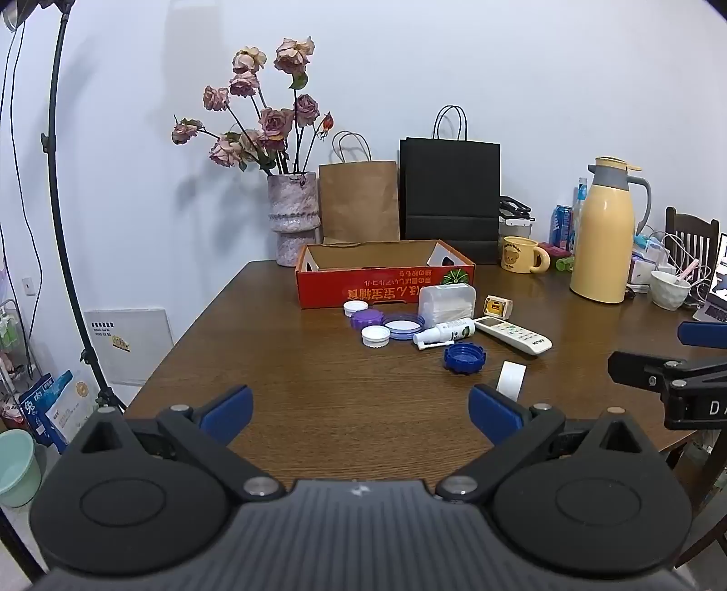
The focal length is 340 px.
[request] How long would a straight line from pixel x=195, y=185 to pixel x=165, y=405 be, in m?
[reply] 0.756 m
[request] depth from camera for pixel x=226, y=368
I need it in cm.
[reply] 43.3 cm
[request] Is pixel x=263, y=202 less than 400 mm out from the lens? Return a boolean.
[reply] false
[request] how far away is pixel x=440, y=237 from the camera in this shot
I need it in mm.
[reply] 850 mm
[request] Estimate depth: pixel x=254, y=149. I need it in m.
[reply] 0.779 m
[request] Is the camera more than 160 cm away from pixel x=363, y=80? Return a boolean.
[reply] false
